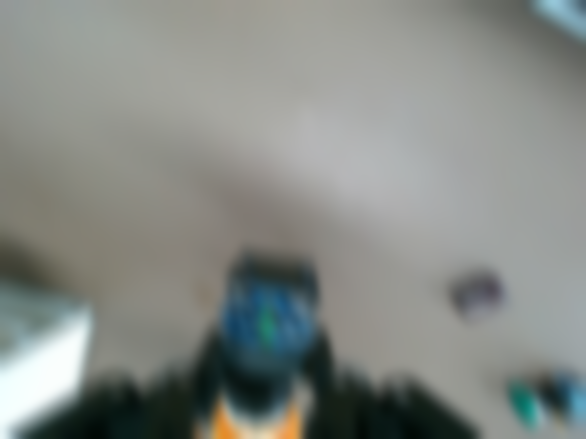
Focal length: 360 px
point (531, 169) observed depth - 15.2 inches
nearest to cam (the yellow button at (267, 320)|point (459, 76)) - the yellow button at (267, 320)
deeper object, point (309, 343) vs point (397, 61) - point (397, 61)
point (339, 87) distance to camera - 15.2 inches
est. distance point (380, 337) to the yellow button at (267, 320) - 12.9 inches
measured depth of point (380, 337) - 16.7 inches
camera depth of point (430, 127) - 15.2 inches
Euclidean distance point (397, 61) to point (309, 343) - 13.5 inches
